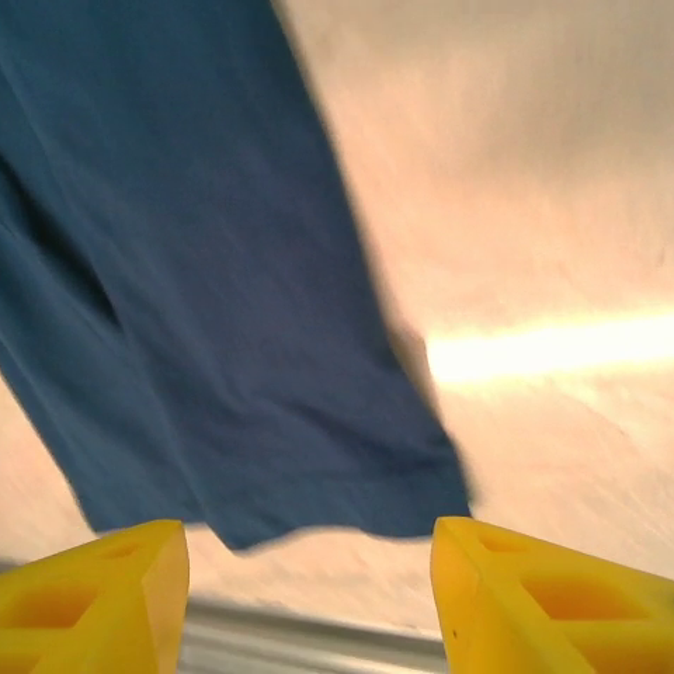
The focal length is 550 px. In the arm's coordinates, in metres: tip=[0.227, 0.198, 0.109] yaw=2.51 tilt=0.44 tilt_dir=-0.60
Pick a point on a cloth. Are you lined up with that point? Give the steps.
Cloth: pixel (110, 172)
Spot straight below the gripper: (440, 317)
Error right in the picture ≈ -0.118 m
Error up in the picture ≈ 0.039 m
Picture right, in the arm's axes = (cos(yaw), sin(yaw)) = (cos(2.51), sin(2.51)) = (-0.807, 0.590)
Picture up, in the arm's axes = (-sin(yaw), cos(yaw)) = (-0.590, -0.807)
Move = error right × picture right + error up × picture up = -0.118 × (-0.807, 0.590) + 0.039 × (-0.590, -0.807) = (0.072, -0.101) m
Target = tip + move = (0.227, 0.198) + (0.072, -0.101) = (0.299, 0.097) m
Distance to move = √(0.072² + (-0.101)²) = 0.124 m
Lined up (within 0.02 m)? 0.124 ≥ 0.02, so no
